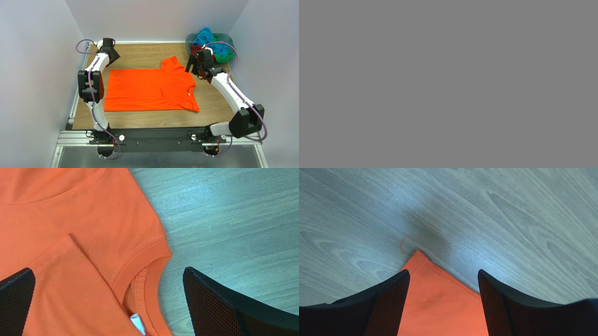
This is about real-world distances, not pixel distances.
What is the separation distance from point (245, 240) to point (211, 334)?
22.5 centimetres

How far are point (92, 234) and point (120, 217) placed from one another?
41 millimetres

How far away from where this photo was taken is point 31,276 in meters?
0.14

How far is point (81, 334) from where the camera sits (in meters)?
0.33

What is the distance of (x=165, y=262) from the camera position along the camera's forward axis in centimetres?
31.8

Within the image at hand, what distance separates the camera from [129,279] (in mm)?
320

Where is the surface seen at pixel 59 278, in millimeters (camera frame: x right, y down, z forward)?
(-115, 34, 319)

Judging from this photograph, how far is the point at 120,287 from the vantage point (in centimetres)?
32.1

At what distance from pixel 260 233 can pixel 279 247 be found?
0.087 feet

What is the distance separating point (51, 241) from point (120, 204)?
0.326 ft

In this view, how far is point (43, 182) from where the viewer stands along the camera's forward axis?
0.31 metres

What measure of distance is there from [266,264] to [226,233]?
0.188 feet

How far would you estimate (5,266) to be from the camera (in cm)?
31.7

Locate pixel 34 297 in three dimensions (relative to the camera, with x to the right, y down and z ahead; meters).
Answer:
(-0.148, 0.059, 0.322)

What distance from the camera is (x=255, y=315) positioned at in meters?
0.09

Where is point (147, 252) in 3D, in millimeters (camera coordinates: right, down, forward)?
(-3, 0, 316)

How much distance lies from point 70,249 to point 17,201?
9.1 centimetres

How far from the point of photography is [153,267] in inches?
12.54
